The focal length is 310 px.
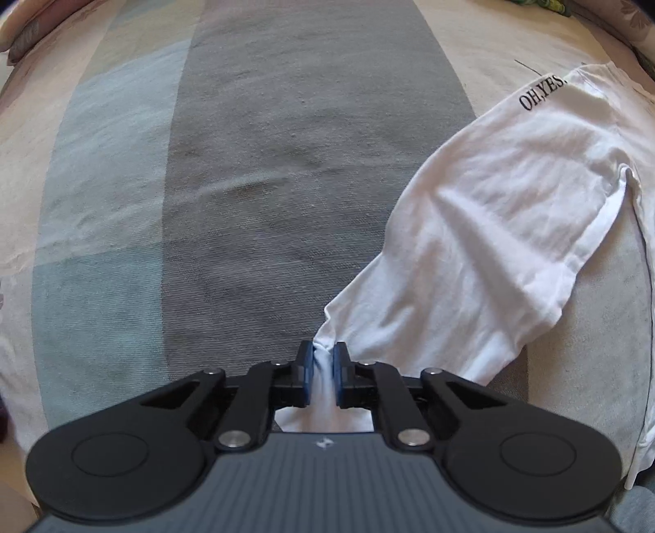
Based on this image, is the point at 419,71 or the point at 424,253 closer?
the point at 424,253

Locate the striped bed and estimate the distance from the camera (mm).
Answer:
(266,185), 191 mm

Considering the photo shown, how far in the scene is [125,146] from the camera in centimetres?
20.6

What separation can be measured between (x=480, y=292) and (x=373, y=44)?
223 mm

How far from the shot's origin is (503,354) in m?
0.153

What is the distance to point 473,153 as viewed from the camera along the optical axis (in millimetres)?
176

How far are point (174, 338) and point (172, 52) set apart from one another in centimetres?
28.3

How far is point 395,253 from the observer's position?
0.166 metres

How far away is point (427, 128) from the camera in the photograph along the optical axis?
19.0 centimetres

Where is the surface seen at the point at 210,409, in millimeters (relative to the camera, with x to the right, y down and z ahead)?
(-31, 36, 73)

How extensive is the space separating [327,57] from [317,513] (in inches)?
10.96

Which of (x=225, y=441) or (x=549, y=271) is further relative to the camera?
(x=549, y=271)

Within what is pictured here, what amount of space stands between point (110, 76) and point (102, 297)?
26.1cm

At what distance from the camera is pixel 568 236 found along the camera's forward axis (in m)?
0.165

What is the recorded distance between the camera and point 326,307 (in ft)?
0.554

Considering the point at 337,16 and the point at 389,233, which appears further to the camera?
the point at 337,16

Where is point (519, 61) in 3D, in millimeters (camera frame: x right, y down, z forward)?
(199, -219, 202)

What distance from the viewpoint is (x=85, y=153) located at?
0.210 meters
